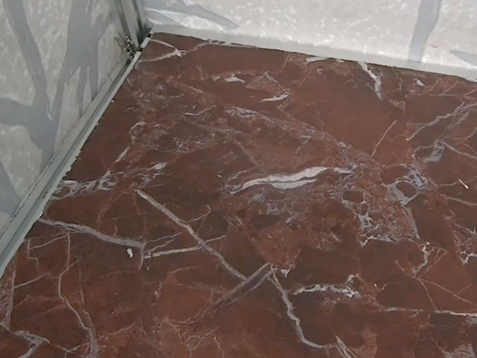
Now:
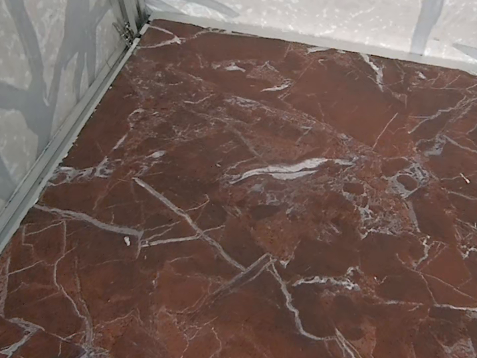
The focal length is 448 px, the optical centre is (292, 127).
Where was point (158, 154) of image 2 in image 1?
[160, 166]
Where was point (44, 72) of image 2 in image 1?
[48, 87]
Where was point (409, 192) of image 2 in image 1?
[408, 199]
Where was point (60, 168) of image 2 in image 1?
[64, 182]
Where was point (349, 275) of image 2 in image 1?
[350, 283]
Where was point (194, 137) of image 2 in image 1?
[196, 148]
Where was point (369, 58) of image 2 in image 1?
[368, 67]
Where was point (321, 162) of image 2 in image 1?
[321, 171]
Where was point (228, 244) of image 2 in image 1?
[230, 254]
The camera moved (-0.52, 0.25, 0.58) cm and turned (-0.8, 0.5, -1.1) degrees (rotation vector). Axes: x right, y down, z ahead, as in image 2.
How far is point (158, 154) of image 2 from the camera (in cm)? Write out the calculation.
Same point in image 1: (160, 166)
Lens distortion: small
Corrected for the turn = (160, 166) rotated by (0.8, -0.5, 1.1) degrees = (155, 157)
Parallax in x = 155 - 158 = -3 px, too small to triangulate
Estimated depth: about 45.0 cm
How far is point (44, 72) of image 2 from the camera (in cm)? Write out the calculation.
Same point in image 1: (48, 87)
Lens distortion: small
Corrected for the turn = (48, 87) rotated by (0.8, -0.5, 1.1) degrees = (43, 76)
Parallax in y = 76 - 72 = 4 px, too small to triangulate
Estimated depth: about 49.3 cm
